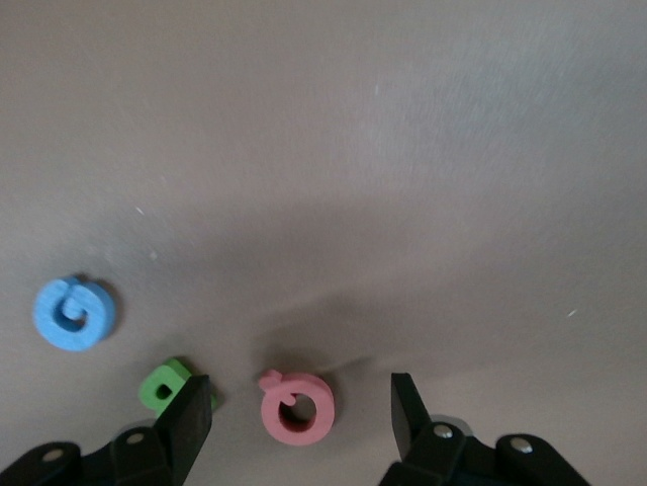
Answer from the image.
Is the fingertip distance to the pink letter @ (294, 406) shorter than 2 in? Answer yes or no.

Yes

